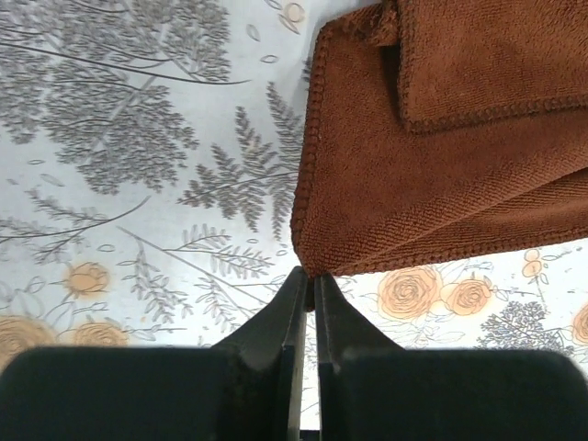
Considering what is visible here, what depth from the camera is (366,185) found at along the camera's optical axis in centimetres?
17.9

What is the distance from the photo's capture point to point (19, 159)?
17.9 cm

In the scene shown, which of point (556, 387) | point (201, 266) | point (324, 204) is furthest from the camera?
point (201, 266)

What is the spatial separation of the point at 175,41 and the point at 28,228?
0.11 metres

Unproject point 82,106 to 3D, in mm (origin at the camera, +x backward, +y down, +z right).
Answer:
(-174, -49, -90)

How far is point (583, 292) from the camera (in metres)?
0.25

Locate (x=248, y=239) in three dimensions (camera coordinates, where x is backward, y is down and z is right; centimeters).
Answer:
(-20.5, 1.0, -2.3)

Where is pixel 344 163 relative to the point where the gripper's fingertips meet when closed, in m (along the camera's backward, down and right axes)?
(-0.030, -0.047, 0.016)

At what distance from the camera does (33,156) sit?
0.588ft

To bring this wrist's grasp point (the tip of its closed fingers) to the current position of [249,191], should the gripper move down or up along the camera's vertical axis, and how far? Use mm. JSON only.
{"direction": "up", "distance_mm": 35}

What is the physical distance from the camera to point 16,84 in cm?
16.8

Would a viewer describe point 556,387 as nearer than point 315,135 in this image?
Yes

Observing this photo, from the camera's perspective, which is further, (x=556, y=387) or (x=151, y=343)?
(x=151, y=343)

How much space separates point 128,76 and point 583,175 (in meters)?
0.23

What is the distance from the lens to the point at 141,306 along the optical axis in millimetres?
213

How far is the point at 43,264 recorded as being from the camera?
7.82 inches

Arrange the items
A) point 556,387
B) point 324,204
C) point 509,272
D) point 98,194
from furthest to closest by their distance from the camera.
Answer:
point 509,272 > point 98,194 > point 324,204 > point 556,387

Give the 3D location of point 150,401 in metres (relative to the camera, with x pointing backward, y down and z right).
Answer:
(-0.032, 0.015, -0.011)

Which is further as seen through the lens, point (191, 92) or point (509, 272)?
point (509, 272)

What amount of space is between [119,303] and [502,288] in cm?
22.2

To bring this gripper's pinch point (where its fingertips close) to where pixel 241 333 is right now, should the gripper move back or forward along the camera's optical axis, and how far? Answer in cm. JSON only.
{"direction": "back", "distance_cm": 6.2}

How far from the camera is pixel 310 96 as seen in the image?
0.18 metres

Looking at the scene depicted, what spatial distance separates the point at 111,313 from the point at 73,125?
0.321 ft

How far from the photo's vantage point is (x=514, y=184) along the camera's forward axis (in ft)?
0.60

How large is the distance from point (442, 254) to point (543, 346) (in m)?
0.13

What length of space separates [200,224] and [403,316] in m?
0.13

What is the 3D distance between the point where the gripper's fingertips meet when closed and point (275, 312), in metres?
0.05
